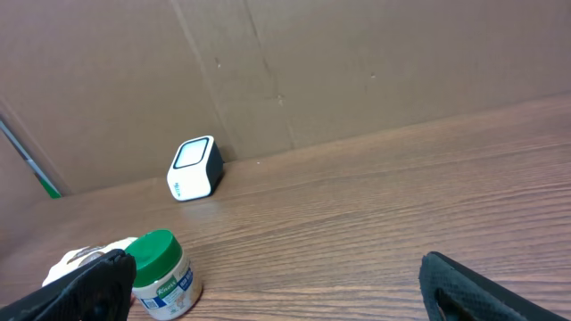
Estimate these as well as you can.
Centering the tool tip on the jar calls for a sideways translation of 0.124 metres to the left.
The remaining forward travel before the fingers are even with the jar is 0.150 metres.
